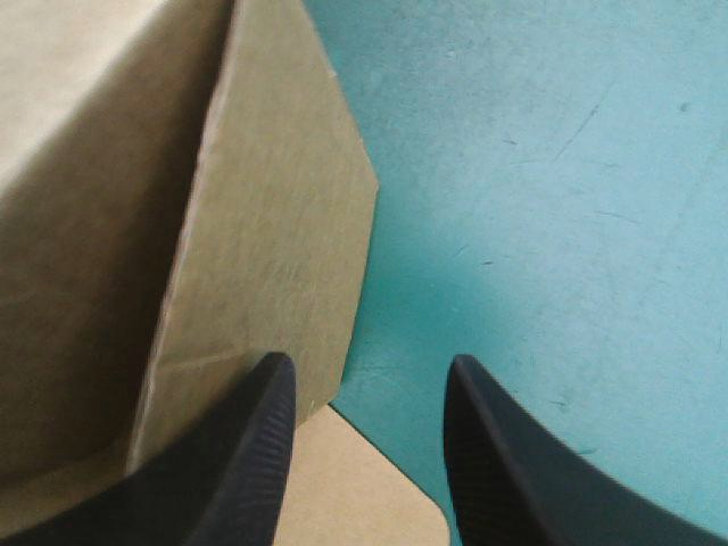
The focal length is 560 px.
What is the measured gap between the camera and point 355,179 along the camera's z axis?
0.663 feet

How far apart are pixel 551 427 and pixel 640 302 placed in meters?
0.068

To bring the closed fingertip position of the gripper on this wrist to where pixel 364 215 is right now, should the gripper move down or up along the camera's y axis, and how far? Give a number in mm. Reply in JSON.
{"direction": "up", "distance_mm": 45}

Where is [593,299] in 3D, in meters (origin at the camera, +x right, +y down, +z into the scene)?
(0.102, 0.024, 0.251)

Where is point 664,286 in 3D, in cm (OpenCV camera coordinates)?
(13.1, 1.7, 24.7)

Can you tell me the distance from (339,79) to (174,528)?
228 millimetres

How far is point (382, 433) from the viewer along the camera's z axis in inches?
10.33

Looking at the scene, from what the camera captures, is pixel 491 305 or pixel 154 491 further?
pixel 491 305

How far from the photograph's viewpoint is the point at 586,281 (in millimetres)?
251

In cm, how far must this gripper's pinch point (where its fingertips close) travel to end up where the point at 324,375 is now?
10.2

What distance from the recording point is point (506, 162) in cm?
25.4

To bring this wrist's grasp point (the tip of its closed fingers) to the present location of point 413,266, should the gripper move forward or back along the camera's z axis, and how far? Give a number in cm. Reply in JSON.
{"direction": "forward", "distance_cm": 13.7}

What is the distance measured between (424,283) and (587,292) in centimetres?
7.2

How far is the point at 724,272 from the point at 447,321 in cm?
11.9

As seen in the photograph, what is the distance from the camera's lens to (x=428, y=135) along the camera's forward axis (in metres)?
0.258

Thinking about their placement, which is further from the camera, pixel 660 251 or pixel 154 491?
pixel 660 251

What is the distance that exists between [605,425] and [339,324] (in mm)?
128

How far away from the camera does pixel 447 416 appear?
115mm

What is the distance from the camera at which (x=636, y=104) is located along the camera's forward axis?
24.7cm

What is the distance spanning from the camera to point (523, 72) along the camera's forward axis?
25.3 centimetres

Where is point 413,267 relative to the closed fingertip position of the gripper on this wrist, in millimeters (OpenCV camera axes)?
(22, -22, 137)

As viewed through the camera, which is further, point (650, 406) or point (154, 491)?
point (650, 406)

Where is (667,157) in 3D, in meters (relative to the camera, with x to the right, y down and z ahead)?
(0.132, -0.039, 0.246)

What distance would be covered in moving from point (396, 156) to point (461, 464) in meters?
0.174

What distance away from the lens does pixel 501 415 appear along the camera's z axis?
0.093m
